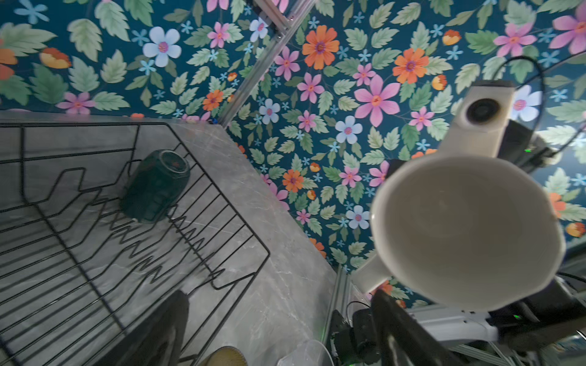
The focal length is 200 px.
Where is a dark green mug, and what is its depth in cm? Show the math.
Location: (154, 187)
Edges: (133, 218), (177, 154)
Size in pixels = √((177 − 133)² + (218 − 154)²) = 78 px
Real size ≈ 13.0 cm
Depth = focal length × real size ÷ size in pixels = 200 × 13.0 ÷ 78 = 33.3 cm
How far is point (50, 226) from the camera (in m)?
0.29
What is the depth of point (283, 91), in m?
0.77
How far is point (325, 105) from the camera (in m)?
0.73
